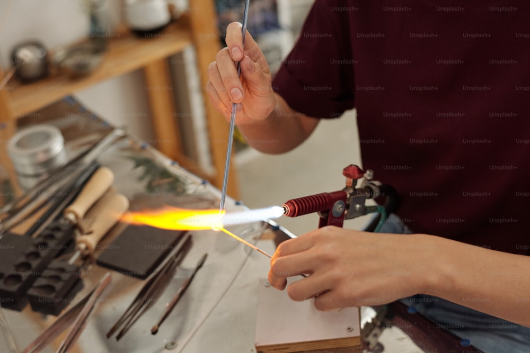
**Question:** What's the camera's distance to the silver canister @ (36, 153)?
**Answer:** 133 cm

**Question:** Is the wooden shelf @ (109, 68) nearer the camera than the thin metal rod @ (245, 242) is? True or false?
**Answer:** false

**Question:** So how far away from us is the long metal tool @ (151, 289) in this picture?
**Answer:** 108 cm

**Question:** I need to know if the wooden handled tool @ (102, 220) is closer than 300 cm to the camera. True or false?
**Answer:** true

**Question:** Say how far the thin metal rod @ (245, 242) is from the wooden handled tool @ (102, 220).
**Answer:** 27 cm

